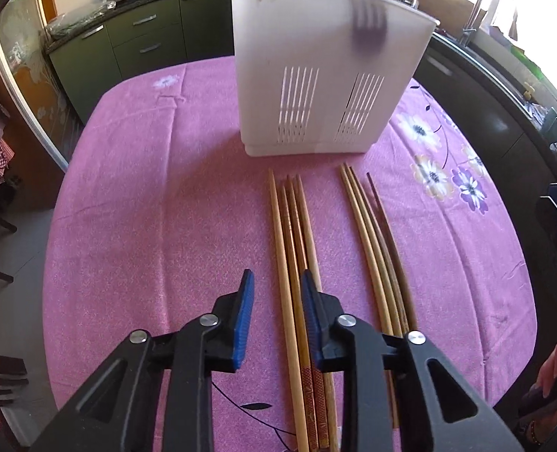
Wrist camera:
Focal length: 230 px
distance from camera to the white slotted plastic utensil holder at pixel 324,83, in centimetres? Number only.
14.0
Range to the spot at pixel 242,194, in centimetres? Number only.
19.4
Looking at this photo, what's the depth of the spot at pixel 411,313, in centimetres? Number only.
15.5
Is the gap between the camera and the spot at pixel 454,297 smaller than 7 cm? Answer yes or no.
no
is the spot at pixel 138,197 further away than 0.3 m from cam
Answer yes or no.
no
